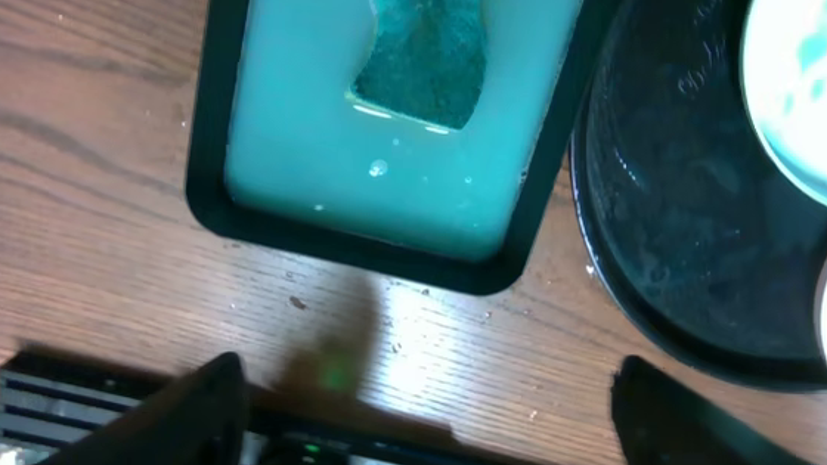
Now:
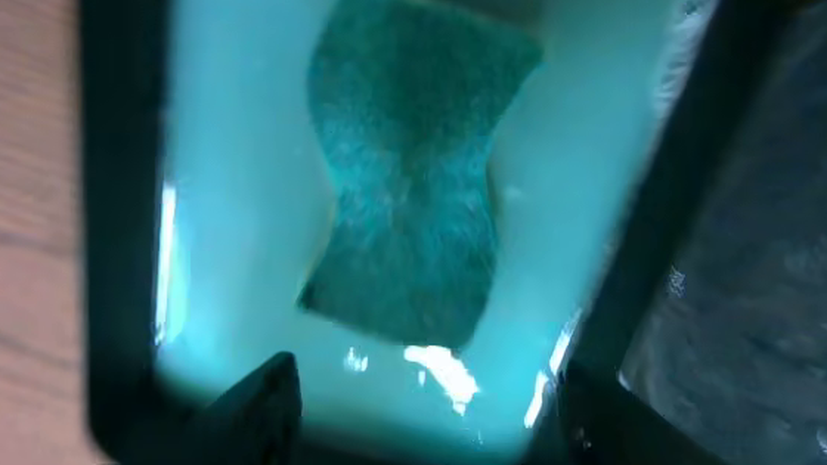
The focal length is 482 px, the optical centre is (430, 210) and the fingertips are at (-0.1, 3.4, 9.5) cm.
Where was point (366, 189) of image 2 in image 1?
[403, 3]
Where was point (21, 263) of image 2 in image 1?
[122, 89]
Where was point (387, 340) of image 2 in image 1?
[412, 117]
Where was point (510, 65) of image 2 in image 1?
out of view
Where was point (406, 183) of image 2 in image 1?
out of view
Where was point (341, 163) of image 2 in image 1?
out of view
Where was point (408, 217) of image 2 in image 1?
[432, 17]
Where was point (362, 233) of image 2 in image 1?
[398, 37]
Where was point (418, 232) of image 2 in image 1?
[438, 31]
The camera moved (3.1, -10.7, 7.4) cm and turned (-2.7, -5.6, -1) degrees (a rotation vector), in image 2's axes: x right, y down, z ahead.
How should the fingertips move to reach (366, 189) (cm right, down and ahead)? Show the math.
Match in image 1: (403, 3)
Lens distortion: small
With the camera's turn undone = (403, 3) rotated by (2.7, 5.6, 1) degrees = (454, -24)
Shift in y = -24 - 189 = -213 px
Pixels from centre = -24 - 210 = -234 px
Depth = (focal length * move down - pixels from centre * move ahead) / shift = (482 * (-10.7) - (-234) * 7.4) / (-213) = (-5157.4 - (-1731.6)) / (-213) = -3425.8 / (-213) = 16.1 cm
Right of the camera = (x - centre x) * depth / focal length = (366 - 430) * 16.1 / 482 = -2.1 cm
Down from the camera = (y - centre y) * depth / focal length = (189 - 210) * 16.1 / 482 = -0.7 cm
From the fingertips = (right, down, depth) - fingertips = (-2.1, -0.7, 16.1) - (-0.1, 3.4, 9.5) = (-2.0, -4.1, 6.6) cm
Between the fingers? no
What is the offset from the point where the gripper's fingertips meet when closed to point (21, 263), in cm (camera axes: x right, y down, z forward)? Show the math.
Match in image 1: (122, 89)
Lens distortion: small
With the camera's turn undone = (122, 89) rotated by (2.7, 5.6, 1) degrees = (183, 67)
Shift in y = 67 - 263 = -196 px
Pixels from centre = 67 - 210 = -143 px
Depth = (focal length * move down - pixels from centre * move ahead) / shift = (482 * (-10.7) - (-143) * 7.4) / (-196) = (-5157.4 - (-1058.2)) / (-196) = -4099.2 / (-196) = 20.9 cm
Right of the camera: about -18.0 cm
Down from the camera: about 2.3 cm
From the fingertips = (right, down, depth) - fingertips = (-18.0, 2.3, 20.9) - (-0.1, 3.4, 9.5) = (-17.9, -1.1, 11.4) cm
Between the fingers? no
